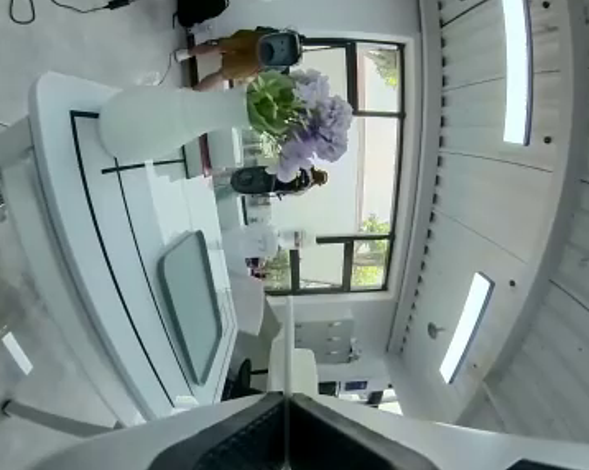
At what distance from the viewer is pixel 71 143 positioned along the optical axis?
0.771 ft

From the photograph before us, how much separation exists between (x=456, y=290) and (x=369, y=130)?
2294 millimetres

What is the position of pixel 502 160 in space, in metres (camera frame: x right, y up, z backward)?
(1.838, 0.725, -1.856)

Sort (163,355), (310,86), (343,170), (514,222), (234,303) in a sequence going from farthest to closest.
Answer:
(343,170), (514,222), (234,303), (163,355), (310,86)

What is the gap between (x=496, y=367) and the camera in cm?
164.0

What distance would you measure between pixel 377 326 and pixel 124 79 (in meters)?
4.50

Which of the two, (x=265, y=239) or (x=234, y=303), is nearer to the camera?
(x=234, y=303)

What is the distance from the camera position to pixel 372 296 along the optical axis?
3.83m

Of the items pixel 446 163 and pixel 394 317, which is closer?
pixel 446 163

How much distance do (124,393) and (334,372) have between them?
4.59 meters

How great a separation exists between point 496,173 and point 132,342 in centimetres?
276.6

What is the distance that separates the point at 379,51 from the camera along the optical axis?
2.87m

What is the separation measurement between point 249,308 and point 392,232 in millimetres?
2994

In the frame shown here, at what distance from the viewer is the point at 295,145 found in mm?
313

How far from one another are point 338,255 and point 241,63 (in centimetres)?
282.0

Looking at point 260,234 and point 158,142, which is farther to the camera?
point 260,234

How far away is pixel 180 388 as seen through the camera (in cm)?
43.3

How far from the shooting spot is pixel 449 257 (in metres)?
2.73

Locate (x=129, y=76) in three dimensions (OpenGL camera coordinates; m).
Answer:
(-1.169, 1.198, -1.487)

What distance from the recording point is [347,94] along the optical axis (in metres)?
3.05

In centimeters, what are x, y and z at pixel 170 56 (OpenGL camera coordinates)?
(-117.3, 178.5, -206.4)

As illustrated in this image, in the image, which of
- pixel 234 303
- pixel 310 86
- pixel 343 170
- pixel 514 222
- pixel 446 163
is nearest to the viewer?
pixel 310 86

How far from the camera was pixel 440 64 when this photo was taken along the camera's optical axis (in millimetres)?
2558
